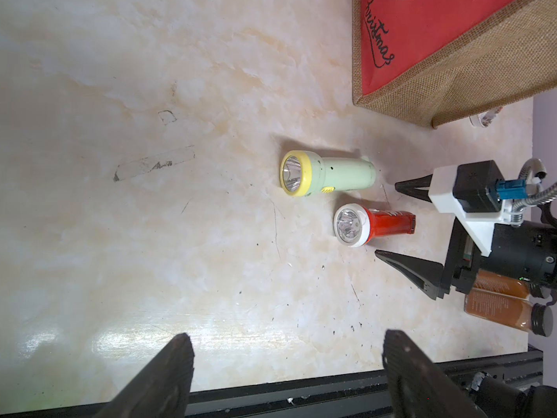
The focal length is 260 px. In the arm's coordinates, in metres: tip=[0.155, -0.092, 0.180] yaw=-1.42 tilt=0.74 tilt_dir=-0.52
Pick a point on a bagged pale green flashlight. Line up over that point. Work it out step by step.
Bagged pale green flashlight: at (310, 173)
Spot straight below the gripper: (196, 275)
Offset right in the image ≈ 0.096 m
Offset up in the image ≈ 0.091 m
Image right, in the arm's axes = (cos(yaw), sin(yaw)) = (cos(-1.42), sin(-1.42)) = (0.150, -0.989)
Image up, in the arm's axes = (-sin(yaw), cos(yaw)) = (0.989, 0.150)
Move = offset right · image right + offset up · image up = 0.096 · (0.150, -0.989) + 0.091 · (0.989, 0.150) = (0.104, -0.081) m
Goal = tip + move = (0.155, -0.092) + (0.104, -0.081) = (0.259, -0.173) m
Distance to move = √(0.104² + (-0.081)²) = 0.132 m
Lined up before the move (within 0.02 m)? 0.132 ≥ 0.02, so no
